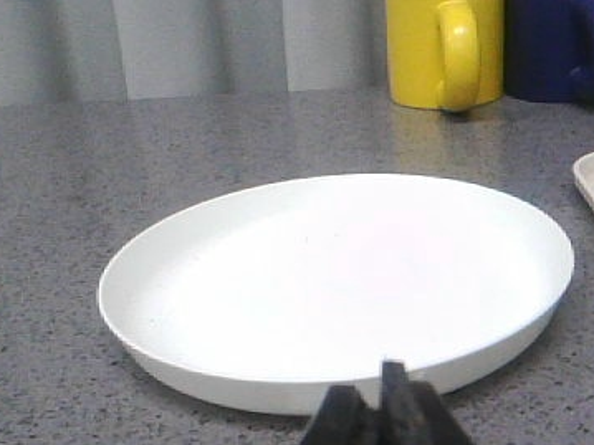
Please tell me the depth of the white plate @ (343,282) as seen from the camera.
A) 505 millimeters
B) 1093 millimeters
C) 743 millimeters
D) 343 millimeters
D

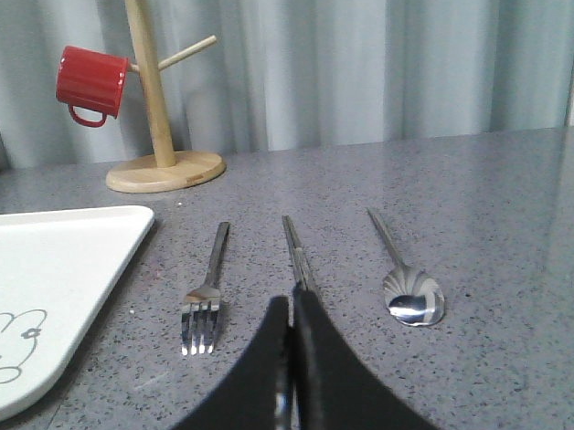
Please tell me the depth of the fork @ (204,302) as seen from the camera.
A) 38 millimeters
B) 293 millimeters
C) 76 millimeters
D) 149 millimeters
B

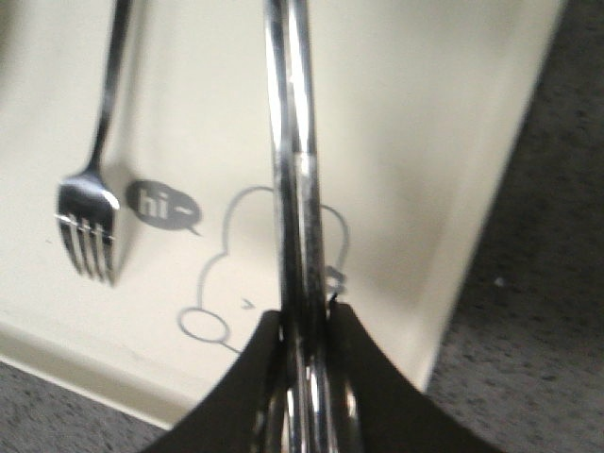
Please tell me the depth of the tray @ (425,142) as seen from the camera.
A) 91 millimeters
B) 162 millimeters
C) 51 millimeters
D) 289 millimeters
B

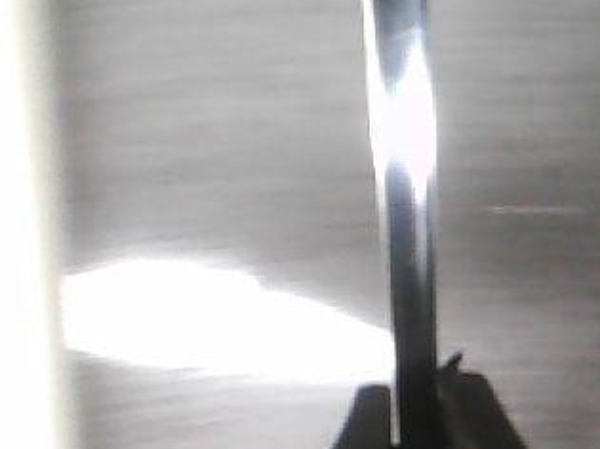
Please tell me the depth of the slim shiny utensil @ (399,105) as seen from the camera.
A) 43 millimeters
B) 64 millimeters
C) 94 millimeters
C

